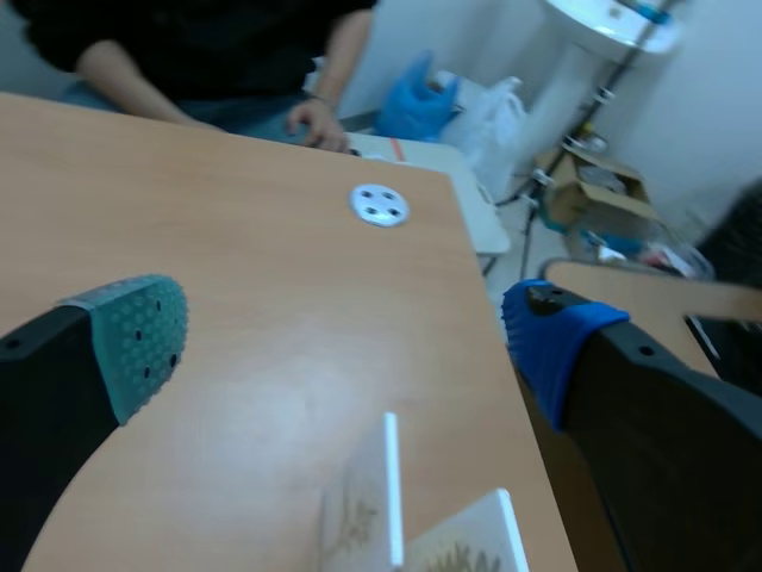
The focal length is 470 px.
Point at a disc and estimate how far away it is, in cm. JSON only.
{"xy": [378, 204], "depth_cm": 59.4}
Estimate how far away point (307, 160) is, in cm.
61.1
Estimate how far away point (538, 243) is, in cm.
199.4
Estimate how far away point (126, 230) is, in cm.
45.1
